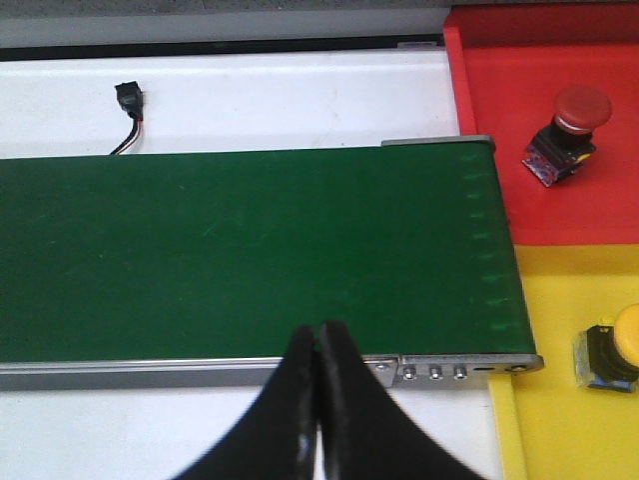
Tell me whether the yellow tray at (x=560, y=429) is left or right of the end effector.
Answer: Right
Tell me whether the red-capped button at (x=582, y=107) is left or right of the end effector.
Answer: Right
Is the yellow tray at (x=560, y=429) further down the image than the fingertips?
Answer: Yes
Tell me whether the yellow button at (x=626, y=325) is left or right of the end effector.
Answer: Right
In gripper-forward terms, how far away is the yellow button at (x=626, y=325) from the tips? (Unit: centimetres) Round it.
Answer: 14 cm
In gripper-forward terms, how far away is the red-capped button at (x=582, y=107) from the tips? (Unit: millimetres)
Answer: 257 mm
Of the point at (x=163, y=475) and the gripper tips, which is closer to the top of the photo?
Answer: The gripper tips
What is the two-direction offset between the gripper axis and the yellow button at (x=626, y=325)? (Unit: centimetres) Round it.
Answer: Right by 17 cm, then down by 7 cm
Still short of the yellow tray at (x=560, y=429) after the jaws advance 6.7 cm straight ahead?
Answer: Yes
